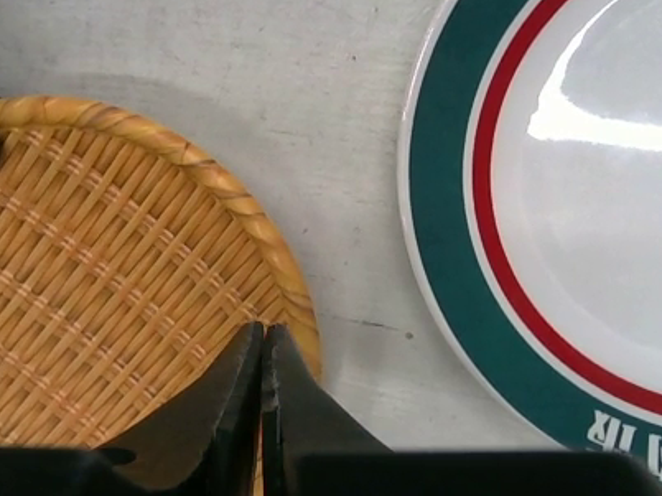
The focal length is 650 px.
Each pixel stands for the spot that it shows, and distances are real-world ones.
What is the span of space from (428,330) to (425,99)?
0.260 feet

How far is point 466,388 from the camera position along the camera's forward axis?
0.747 feet

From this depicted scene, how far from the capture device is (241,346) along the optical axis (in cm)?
13.0

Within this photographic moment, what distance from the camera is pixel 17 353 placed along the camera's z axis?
230 millimetres

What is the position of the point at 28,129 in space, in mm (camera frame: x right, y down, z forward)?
(-97, -38, 202)

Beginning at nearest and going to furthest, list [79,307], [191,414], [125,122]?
[191,414], [125,122], [79,307]

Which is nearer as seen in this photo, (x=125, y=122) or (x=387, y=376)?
(x=125, y=122)

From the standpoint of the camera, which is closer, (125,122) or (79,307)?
(125,122)

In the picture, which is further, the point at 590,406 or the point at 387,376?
the point at 387,376

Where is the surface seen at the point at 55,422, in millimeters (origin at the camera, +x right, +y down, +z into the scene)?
(-105, 66, 236)

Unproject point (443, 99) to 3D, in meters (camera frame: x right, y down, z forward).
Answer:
(0.035, -0.046, 0.203)

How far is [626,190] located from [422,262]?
0.224 feet

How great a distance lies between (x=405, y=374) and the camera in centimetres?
23.1

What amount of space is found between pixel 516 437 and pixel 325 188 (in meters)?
0.11

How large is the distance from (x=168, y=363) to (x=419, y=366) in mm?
89

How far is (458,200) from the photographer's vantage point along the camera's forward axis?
0.21 metres

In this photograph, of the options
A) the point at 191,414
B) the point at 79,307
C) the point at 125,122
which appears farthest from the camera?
the point at 79,307

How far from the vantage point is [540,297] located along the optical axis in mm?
212

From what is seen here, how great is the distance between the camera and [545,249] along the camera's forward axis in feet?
0.70

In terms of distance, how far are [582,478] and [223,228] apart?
7.18 inches

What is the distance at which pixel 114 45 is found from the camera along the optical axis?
0.795 ft

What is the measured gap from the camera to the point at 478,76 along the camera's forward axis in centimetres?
20.5

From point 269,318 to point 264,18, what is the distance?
0.11 m
